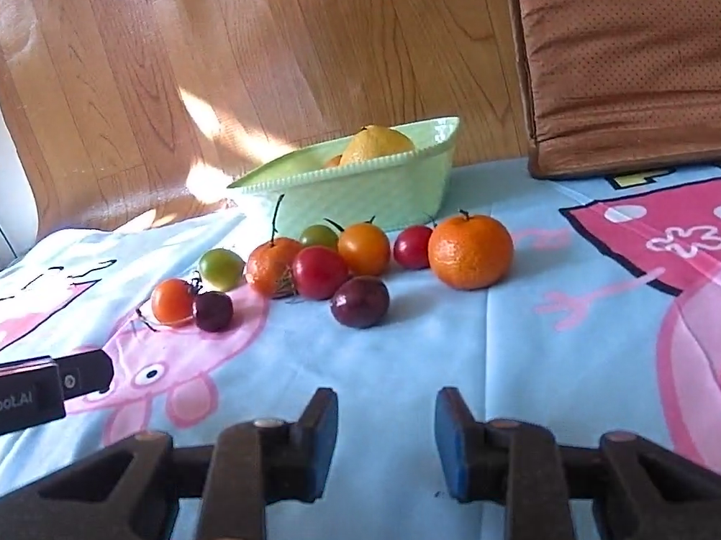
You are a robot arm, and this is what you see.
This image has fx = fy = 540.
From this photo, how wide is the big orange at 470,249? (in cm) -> 4.2
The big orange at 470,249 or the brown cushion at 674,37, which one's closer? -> big orange
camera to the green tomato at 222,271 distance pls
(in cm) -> 34.1
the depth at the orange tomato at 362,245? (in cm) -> 30.4
